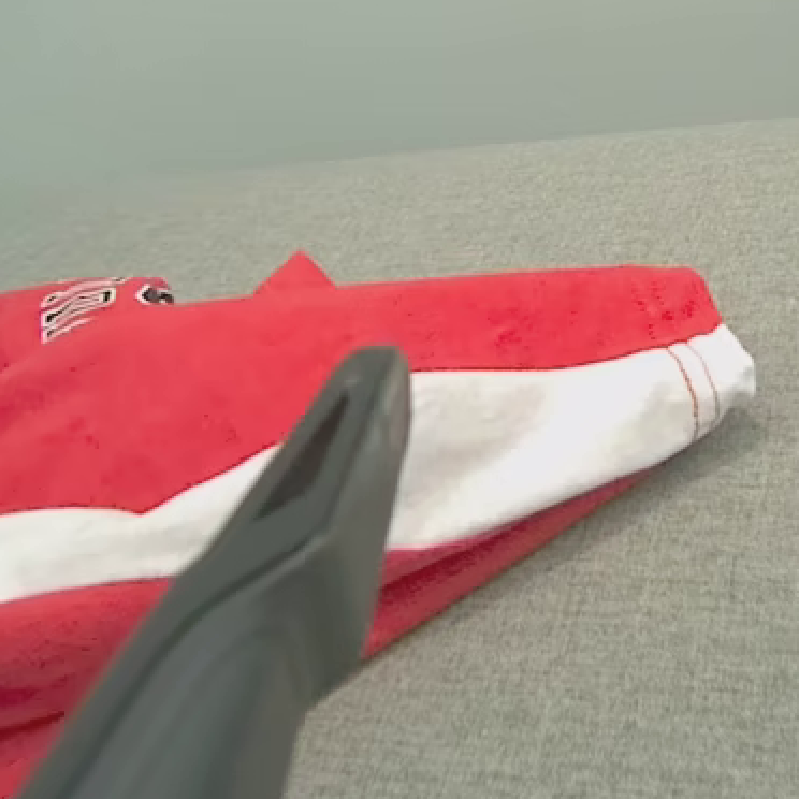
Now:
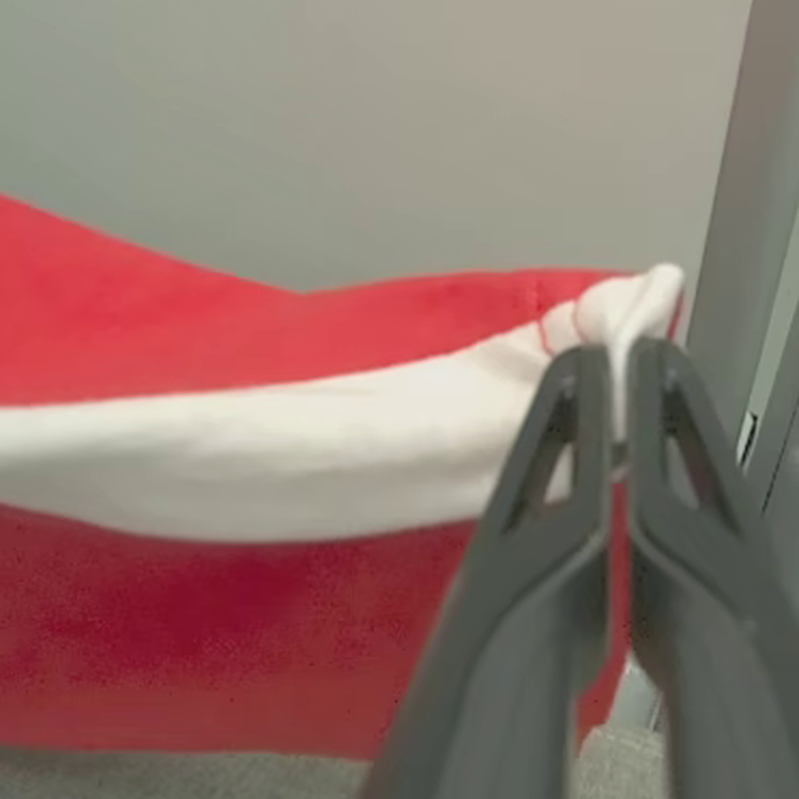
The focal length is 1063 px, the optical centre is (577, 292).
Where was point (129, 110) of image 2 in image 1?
[430, 12]
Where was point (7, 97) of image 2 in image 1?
[341, 40]
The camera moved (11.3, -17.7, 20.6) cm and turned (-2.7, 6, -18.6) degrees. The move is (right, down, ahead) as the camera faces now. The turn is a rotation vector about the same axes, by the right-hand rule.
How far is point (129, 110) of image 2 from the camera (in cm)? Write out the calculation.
Match in image 1: (430, 12)
Lens distortion: small
With the camera's turn undone = (430, 12) rotated by (2.7, -6, 18.6) degrees = (423, -98)
Shift in x = 423 − 129 = 294 px
Pixels from centre = 423 − 577 = -154 px
Depth = (focal length × move right − pixels from centre × move ahead) ÷ shift = (1063 × 11.3 − (-154) × 20.6) ÷ 294 = (12011.9 − (-3172.4)) ÷ 294 = 15184.3 ÷ 294 = 51.6 cm
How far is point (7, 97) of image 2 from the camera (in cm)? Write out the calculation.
Match in image 1: (341, 40)
Lens distortion: small
With the camera's turn undone = (341, 40) rotated by (2.7, -6, 18.6) degrees = (325, -103)
Shift in x = 325 − 7 = 318 px
Pixels from centre = 325 − 577 = -252 px
Depth = (focal length × move right − pixels from centre × move ahead) ÷ shift = (1063 × 11.3 − (-252) × 20.6) ÷ 318 = (12011.9 − (-5191.2)) ÷ 318 = 17203.1 ÷ 318 = 54.1 cm
